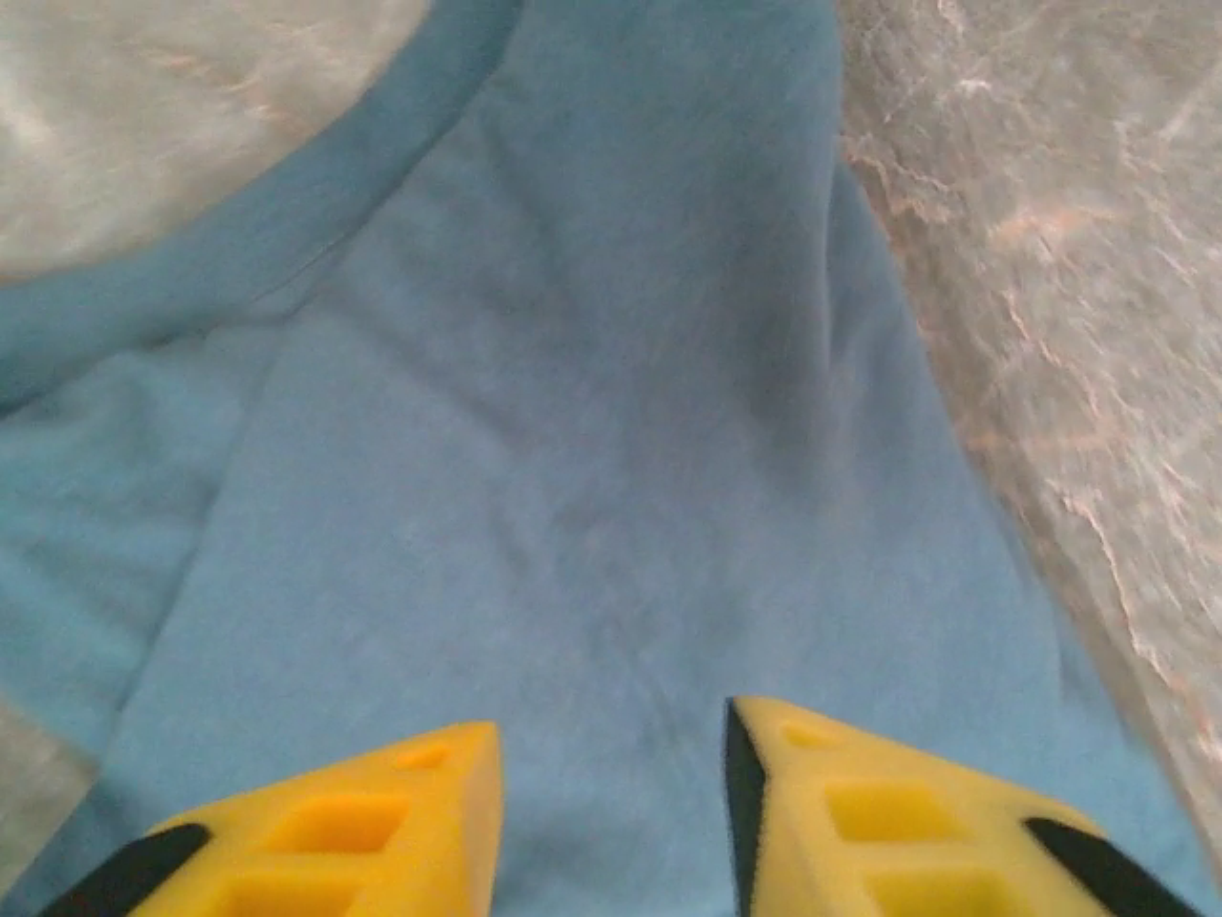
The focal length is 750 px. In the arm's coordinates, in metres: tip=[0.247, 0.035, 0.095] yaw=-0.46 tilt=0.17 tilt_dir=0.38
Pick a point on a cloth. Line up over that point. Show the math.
Cloth: at (569, 449)
Where the gripper would land: (574, 504)
Error right in the image ≈ 0.000 m
Error up in the image ≈ 0.013 m
Image right, in the arm's axes = (cos(yaw), sin(yaw)) = (cos(-0.46), sin(-0.46)) = (0.896, -0.444)
Image up, in the arm's axes = (-sin(yaw), cos(yaw)) = (0.444, 0.896)
Move = error right × image right + error up × image up = 0.000 × (0.896, -0.444) + 0.013 × (0.444, 0.896) = (0.006, 0.012) m
New position = tip + move = (0.247, 0.035) + (0.006, 0.012) = (0.253, 0.047) m
Length of the move = √(0.006² + 0.012²) = 0.013 m
Lined up before moving (within 0.02 m)? 0.013 < 0.02, so yes
